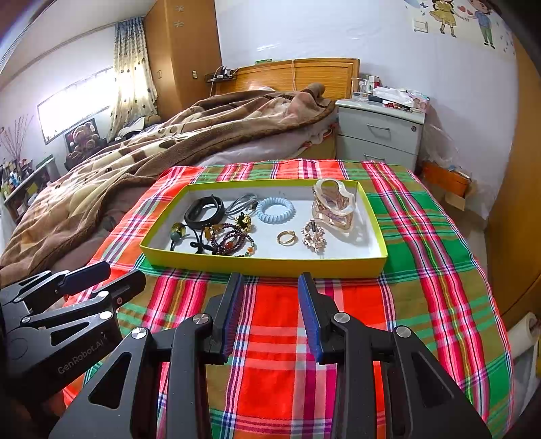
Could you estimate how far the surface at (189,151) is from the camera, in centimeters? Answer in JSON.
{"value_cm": 56.9}
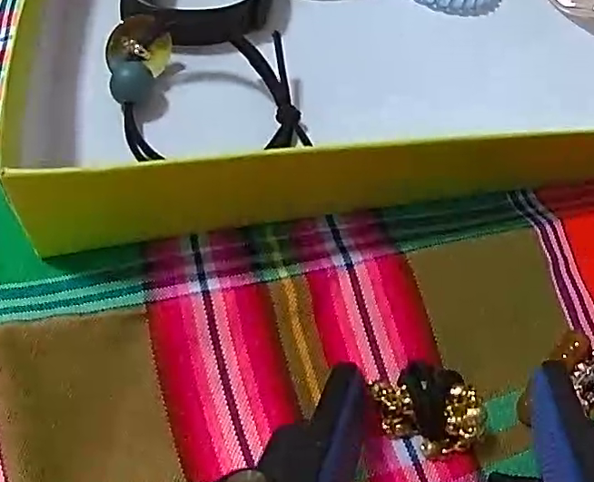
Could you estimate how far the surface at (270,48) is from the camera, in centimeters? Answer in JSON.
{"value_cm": 17.6}
